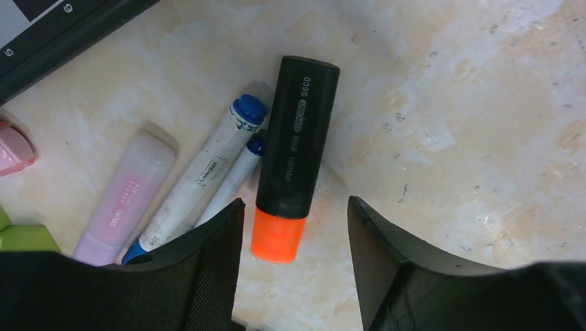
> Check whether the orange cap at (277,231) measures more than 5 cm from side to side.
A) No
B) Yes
A) No
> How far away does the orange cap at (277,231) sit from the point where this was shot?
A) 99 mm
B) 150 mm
B) 150 mm
